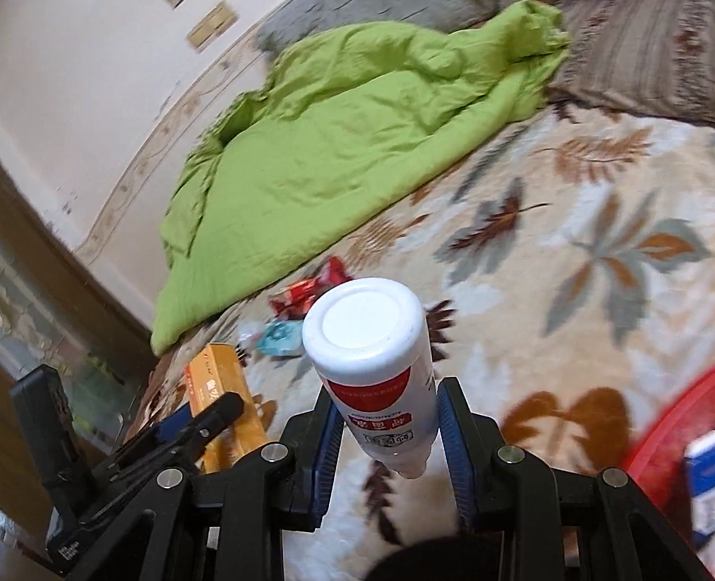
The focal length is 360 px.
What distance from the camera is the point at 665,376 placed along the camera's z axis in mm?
153

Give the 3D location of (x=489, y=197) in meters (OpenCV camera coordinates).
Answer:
(0.175, -0.126, 0.437)

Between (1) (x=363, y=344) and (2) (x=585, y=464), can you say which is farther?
(2) (x=585, y=464)

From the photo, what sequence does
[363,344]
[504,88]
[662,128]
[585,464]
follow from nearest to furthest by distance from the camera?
[363,344], [585,464], [662,128], [504,88]

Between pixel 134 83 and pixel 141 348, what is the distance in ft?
3.358

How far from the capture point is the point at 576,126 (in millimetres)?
405

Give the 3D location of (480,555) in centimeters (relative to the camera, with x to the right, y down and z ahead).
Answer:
(7.2, 16.6, 16.5)

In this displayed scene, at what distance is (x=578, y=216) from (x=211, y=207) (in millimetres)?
811

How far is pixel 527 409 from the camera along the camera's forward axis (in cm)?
20.9

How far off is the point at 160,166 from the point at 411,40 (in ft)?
3.019

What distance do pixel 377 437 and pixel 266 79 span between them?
1.048 metres

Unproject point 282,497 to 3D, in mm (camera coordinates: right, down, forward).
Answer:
(-18, 46, 67)

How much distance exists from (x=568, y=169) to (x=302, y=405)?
0.426m

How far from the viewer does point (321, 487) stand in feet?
0.242

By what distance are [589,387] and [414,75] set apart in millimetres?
710

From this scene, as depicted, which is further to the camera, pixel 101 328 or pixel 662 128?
pixel 101 328

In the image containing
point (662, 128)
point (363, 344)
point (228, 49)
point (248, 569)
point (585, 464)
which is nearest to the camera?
point (248, 569)

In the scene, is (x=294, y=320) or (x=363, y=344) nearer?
(x=363, y=344)

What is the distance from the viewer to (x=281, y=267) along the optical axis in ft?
2.416

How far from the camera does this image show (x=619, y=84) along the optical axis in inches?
13.33

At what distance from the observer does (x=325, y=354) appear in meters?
0.081

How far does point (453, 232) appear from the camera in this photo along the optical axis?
0.437 meters

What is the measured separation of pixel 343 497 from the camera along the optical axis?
25.9 cm
